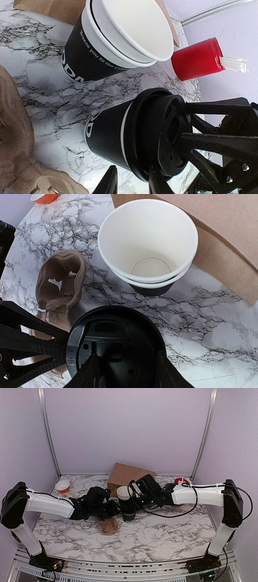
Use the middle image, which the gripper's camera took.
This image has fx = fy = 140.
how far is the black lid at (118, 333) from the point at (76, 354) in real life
0.041 m
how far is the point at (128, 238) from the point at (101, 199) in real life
0.260 m
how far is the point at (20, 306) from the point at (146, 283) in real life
0.322 m
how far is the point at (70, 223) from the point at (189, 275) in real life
0.305 m
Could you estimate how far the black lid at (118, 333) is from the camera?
0.096 m
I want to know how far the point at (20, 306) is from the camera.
0.275 m
